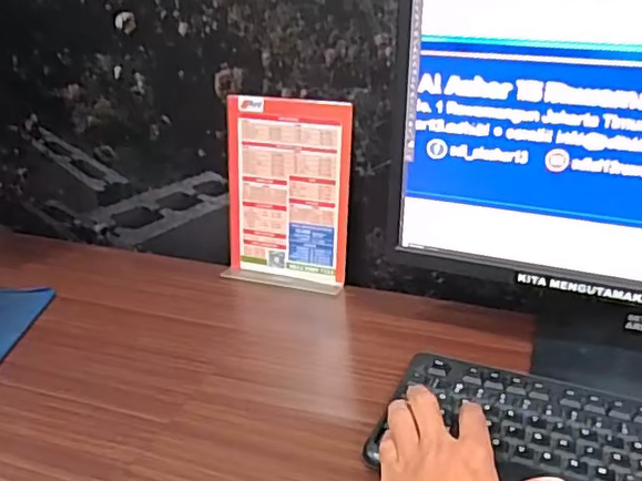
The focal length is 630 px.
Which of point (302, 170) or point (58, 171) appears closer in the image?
point (302, 170)

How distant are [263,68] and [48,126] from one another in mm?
332

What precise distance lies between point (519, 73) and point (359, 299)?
31.2 cm

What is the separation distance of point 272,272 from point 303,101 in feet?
0.69

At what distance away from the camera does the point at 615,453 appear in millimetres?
454

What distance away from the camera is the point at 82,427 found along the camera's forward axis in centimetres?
51.4

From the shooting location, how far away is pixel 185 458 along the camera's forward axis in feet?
1.59

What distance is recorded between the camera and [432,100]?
565 millimetres

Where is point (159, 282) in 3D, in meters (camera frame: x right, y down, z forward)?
(-0.199, 0.052, 0.776)

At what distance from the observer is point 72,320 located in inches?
26.55

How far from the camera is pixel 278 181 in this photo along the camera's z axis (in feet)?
2.45

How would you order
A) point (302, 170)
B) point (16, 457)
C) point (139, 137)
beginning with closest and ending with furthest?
point (16, 457)
point (302, 170)
point (139, 137)

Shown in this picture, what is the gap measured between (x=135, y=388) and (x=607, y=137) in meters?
0.46

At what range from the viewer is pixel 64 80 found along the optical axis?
2.676ft

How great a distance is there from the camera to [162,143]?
802 millimetres

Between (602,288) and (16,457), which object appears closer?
(16,457)

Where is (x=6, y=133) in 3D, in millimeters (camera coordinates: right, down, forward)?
(-434, -146, 890)

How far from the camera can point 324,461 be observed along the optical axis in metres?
0.48

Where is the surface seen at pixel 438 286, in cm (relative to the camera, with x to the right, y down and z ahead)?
(14.0, 5.6, 74.1)

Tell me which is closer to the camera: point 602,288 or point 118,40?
point 602,288

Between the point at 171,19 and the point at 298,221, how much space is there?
269 mm

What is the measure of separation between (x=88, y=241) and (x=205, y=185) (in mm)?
233

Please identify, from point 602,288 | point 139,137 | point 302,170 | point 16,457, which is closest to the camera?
point 16,457
